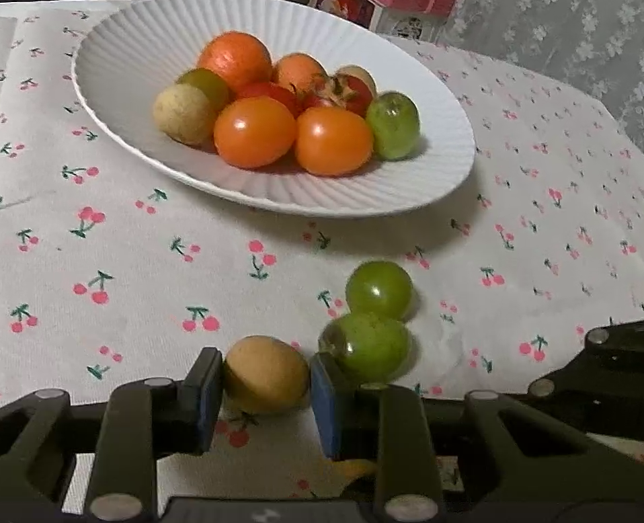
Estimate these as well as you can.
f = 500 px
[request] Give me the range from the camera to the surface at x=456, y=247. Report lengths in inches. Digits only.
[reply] 10.2
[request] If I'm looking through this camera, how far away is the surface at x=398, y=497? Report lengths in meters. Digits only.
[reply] 0.065
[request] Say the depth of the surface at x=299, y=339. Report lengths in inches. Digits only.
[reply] 7.6
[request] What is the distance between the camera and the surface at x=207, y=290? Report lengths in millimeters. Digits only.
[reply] 195
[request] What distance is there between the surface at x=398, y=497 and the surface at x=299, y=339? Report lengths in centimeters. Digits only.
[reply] 13.0
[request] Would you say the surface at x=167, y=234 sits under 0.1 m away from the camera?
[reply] No.
